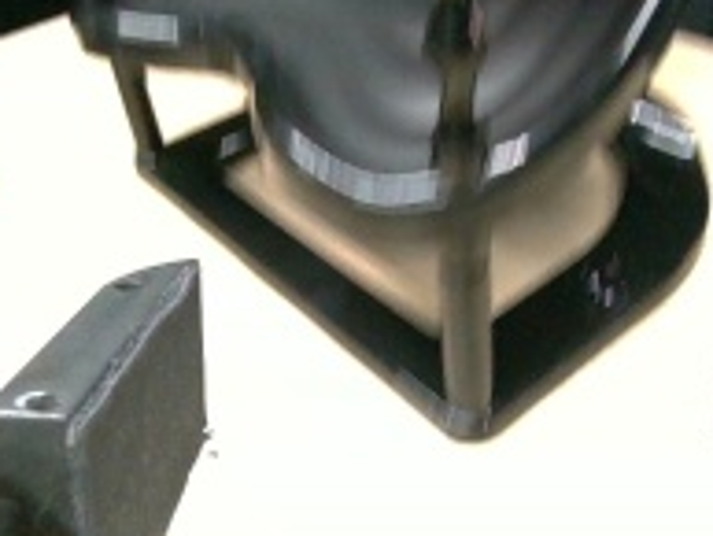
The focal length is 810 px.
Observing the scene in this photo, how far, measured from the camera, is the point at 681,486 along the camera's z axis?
25.2cm

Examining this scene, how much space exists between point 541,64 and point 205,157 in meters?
0.220

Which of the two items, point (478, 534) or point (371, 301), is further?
point (371, 301)

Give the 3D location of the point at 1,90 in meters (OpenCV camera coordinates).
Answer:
(-0.231, -0.116, 0.528)

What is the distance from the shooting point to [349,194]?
9.07 inches

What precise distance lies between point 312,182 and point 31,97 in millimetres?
345

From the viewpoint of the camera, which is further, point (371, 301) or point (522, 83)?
point (371, 301)

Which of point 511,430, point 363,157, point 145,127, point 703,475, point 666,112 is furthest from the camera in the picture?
point 145,127

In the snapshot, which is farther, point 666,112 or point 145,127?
point 145,127

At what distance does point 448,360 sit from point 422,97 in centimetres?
8.5

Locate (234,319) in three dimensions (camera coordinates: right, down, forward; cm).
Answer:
(-5.0, 2.1, 33.6)

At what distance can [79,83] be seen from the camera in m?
0.518

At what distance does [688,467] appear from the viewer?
0.257m

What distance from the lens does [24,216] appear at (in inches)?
16.31

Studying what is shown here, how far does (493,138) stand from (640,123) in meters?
0.185

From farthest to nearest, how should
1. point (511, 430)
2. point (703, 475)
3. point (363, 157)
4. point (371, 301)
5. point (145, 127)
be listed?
point (145, 127)
point (371, 301)
point (511, 430)
point (703, 475)
point (363, 157)

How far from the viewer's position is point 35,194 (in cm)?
42.8

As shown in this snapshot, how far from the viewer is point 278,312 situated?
13.26 inches

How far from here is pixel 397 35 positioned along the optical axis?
0.885 ft

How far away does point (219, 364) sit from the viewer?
319 millimetres

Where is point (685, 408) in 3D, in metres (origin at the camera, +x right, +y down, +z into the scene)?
(0.113, 0.048, 0.273)

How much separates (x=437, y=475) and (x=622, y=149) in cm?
18.9

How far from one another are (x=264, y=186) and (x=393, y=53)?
141mm
